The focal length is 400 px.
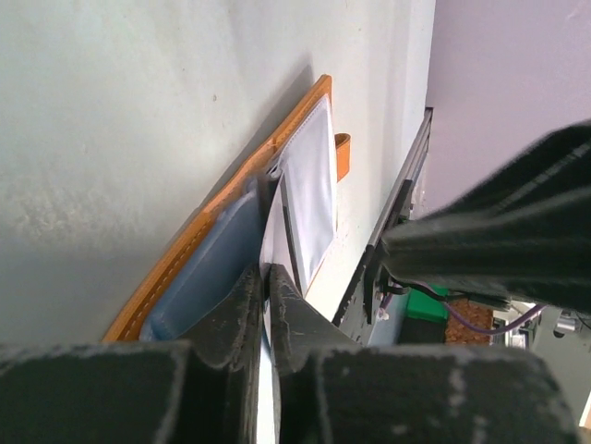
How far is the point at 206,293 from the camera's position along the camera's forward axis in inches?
4.88

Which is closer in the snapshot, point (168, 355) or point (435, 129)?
point (168, 355)

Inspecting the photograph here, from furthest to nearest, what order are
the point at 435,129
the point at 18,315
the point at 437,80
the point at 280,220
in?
the point at 435,129
the point at 437,80
the point at 280,220
the point at 18,315

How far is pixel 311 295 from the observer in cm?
24.6

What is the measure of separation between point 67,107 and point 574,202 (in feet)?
0.411

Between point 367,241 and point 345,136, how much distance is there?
16.2cm

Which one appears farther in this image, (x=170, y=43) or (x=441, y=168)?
(x=441, y=168)

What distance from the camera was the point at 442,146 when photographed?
0.705 m

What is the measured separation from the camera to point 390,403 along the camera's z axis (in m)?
0.031

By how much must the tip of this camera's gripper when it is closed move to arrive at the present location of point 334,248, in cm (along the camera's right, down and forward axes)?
(3.8, 0.0, 12.6)

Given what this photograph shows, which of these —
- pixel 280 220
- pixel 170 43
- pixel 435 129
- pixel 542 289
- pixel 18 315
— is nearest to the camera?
pixel 18 315

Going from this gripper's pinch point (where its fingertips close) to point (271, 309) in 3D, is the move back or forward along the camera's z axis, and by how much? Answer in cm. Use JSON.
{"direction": "back", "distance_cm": 4.9}

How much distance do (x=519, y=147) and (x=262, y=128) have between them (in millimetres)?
631

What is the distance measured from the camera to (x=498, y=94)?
625mm

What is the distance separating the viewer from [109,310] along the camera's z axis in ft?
0.310

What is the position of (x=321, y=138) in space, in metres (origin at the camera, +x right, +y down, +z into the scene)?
(0.012, -0.039, 0.189)

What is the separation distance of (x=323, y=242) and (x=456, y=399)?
186mm

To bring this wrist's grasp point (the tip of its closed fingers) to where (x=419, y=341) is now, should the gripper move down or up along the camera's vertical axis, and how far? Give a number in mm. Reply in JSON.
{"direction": "down", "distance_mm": 216}

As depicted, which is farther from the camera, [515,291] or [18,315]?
[515,291]

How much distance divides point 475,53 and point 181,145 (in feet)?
2.033

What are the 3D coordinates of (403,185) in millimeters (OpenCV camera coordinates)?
(132, -45, 502)

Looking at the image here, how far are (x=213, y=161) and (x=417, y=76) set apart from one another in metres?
0.426

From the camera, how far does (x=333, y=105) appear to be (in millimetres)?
225

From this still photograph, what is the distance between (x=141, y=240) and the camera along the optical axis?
10.1 cm

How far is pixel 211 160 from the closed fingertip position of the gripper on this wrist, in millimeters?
48

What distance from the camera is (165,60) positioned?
0.098 m

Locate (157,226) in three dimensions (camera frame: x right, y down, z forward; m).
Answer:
(-0.038, 0.001, 0.106)
